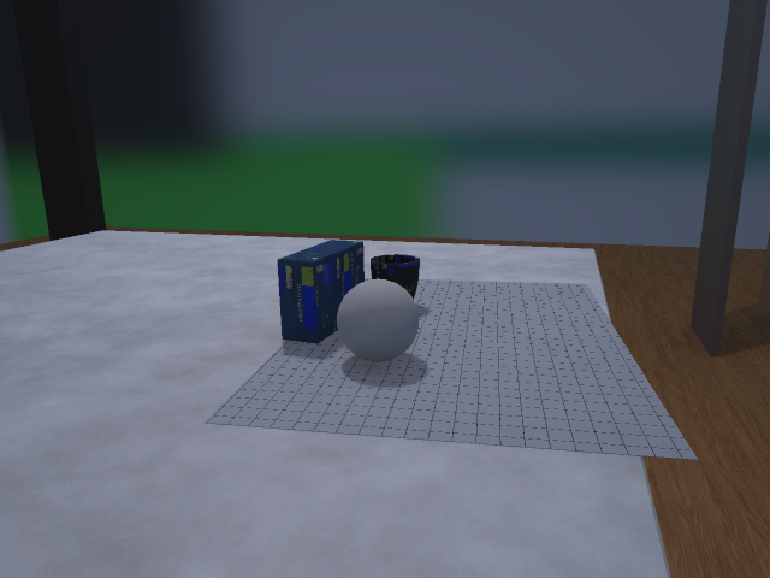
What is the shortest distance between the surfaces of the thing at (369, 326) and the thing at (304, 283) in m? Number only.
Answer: 0.033
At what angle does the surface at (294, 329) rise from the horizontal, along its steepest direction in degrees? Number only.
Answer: 90
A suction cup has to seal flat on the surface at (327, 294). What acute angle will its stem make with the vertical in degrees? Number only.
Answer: 90
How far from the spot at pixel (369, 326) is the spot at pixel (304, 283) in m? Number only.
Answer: 0.096
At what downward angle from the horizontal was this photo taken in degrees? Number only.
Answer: 14
